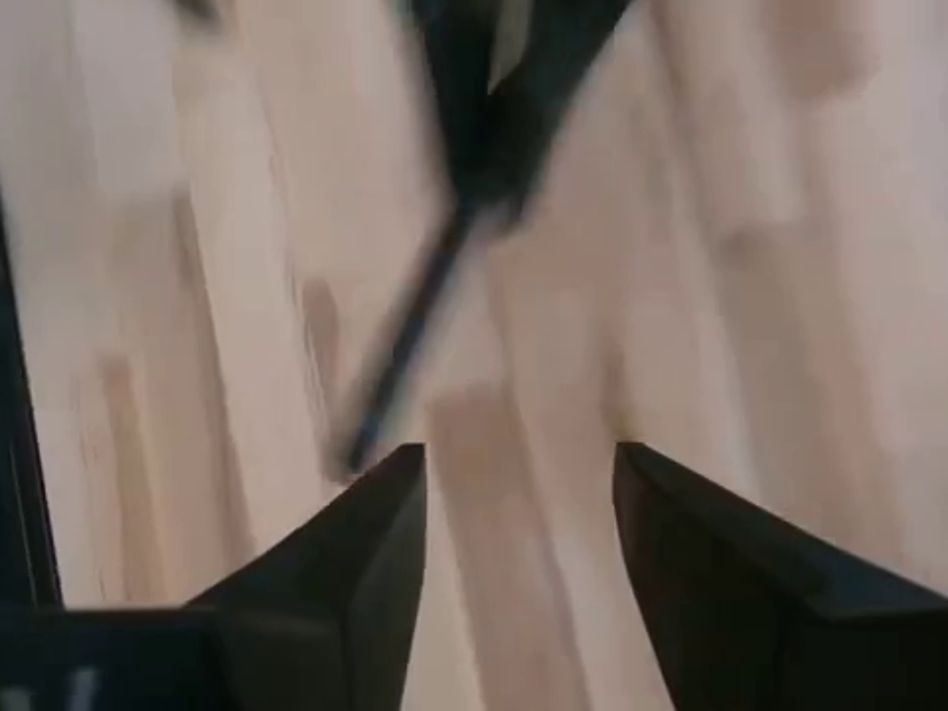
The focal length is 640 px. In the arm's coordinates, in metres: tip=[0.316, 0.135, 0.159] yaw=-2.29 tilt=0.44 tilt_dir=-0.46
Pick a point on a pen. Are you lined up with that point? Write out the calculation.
Pen: at (415, 338)
Where the gripper would land: (541, 425)
Offset right in the image ~ -0.054 m
Offset up in the image ~ 0.037 m
Image right, in the arm's axes = (cos(yaw), sin(yaw)) = (cos(-2.29), sin(-2.29)) = (-0.659, -0.752)
Image up, in the arm's axes = (-sin(yaw), cos(yaw)) = (0.752, -0.659)
Move = offset right * image right + offset up * image up = -0.054 * (-0.659, -0.752) + 0.037 * (0.752, -0.659) = (0.063, 0.016) m
New position = tip + move = (0.316, 0.135) + (0.063, 0.016) = (0.379, 0.151) m
Distance to move = sqrt(0.063**2 + 0.016**2) = 0.065 m
Lined up (within 0.02 m)? 0.065 >= 0.02, so no
